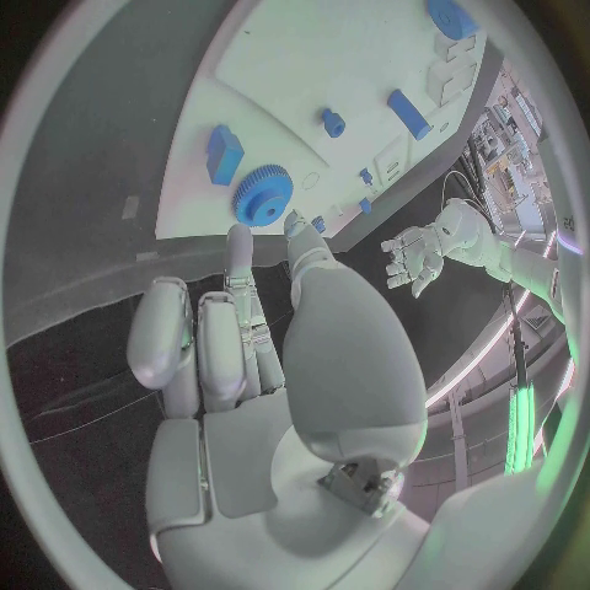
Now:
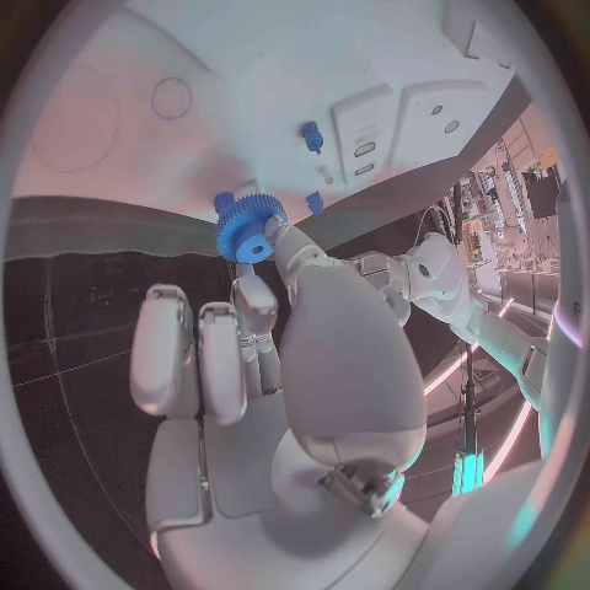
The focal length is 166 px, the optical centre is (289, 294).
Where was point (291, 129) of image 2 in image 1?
[354, 175]
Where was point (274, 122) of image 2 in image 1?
[347, 176]
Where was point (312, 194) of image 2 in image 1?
[362, 200]
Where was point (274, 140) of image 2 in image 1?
[346, 183]
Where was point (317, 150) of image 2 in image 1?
[370, 183]
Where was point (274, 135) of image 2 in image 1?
[346, 181]
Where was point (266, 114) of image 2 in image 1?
[344, 174]
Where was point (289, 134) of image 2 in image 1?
[353, 177]
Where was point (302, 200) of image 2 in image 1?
[357, 205]
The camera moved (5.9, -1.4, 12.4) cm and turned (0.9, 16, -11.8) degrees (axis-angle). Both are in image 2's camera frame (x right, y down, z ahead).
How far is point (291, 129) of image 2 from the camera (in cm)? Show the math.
In image 1: (354, 175)
Lens distortion: too large to triangulate
Depth by eye ~ 10.8 cm
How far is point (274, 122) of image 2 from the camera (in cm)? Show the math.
In image 1: (347, 176)
Lens distortion: too large to triangulate
Depth by eye ~ 9.7 cm
